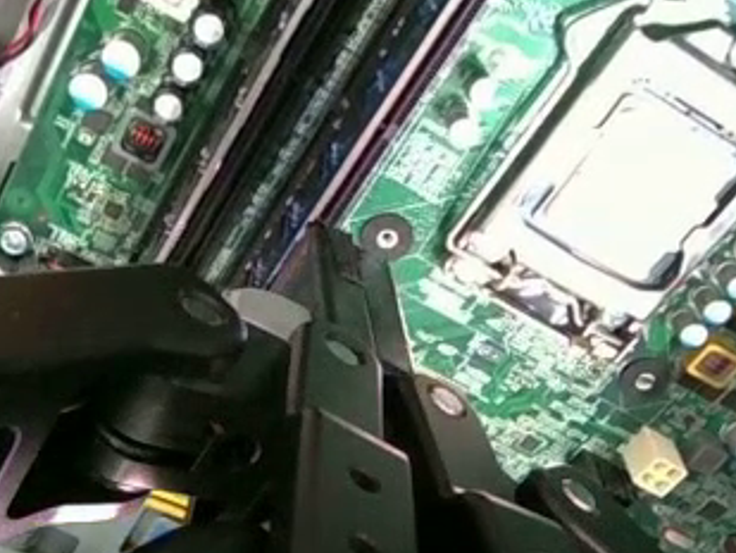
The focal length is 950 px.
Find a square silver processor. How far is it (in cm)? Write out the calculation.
Location: (651, 146)
Opposite edges: (571, 295), (713, 28)
Size in the image = √((713 − 571)² + (295 − 28)²) = 302 px
Physical size ≈ 6.2 cm
Depth = focal length × physical size ÷ size in the image = 950 × 6.2 ÷ 302 = 19.5 cm
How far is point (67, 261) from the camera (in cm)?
22.2
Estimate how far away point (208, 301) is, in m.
0.118
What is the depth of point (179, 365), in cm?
10.8
